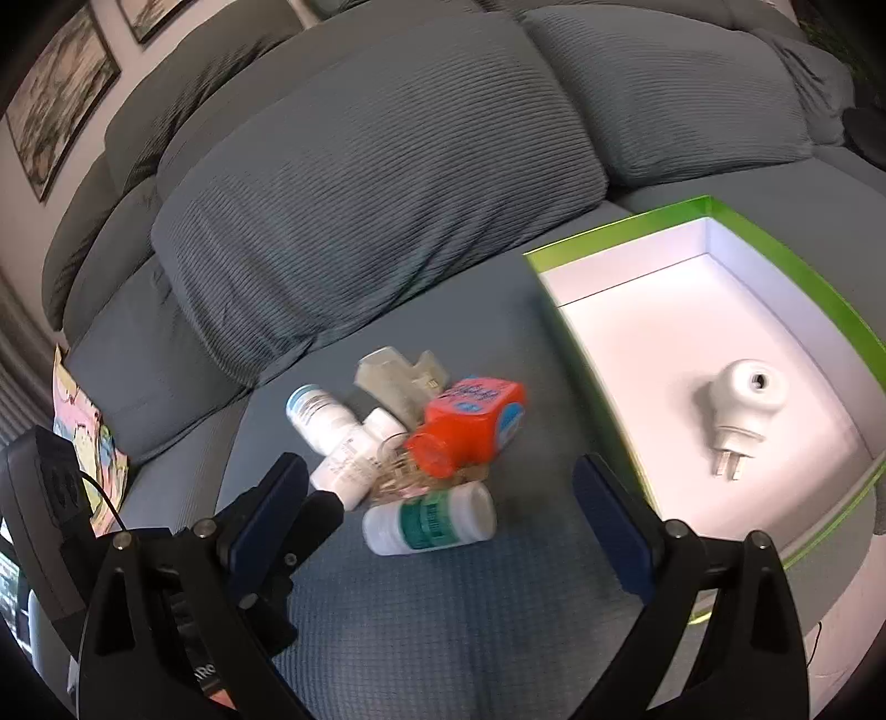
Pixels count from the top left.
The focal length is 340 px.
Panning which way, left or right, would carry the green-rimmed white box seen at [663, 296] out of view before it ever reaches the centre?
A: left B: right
A: left
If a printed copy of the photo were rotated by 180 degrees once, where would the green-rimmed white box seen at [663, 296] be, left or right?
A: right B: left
B: left
